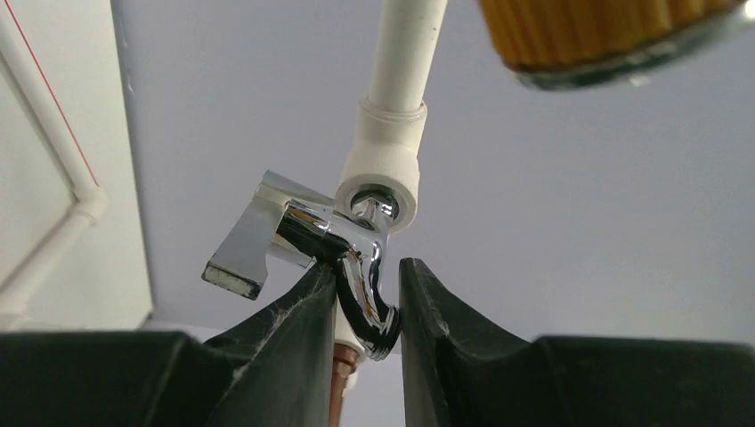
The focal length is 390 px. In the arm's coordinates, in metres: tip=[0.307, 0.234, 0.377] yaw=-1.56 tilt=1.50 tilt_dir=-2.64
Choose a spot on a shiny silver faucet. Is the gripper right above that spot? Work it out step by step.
Shiny silver faucet: pixel (292, 227)
Spot straight below the gripper: (368, 258)
Offset right in the image ≈ 0.013 m (measured in the arm's xy plane; from this camera angle, the point appears left of the landing spot)
Offset up in the image ≈ 0.010 m
Image right, in the arm's axes = (cos(yaw), sin(yaw)) = (cos(-1.56), sin(-1.56)) = (0.011, -1.000)
Image up, in the arm's axes = (-sin(yaw), cos(yaw)) = (1.000, 0.011)
Move = offset right × image right + offset up × image up = 0.013 × (0.011, -1.000) + 0.010 × (1.000, 0.011) = (0.010, -0.013) m
Target = tip + move = (0.307, 0.234) + (0.010, -0.013) = (0.317, 0.221) m
Distance to move = √(0.010² + (-0.013)²) = 0.016 m
Lined up (within 0.02 m)? 0.016 < 0.02, so yes
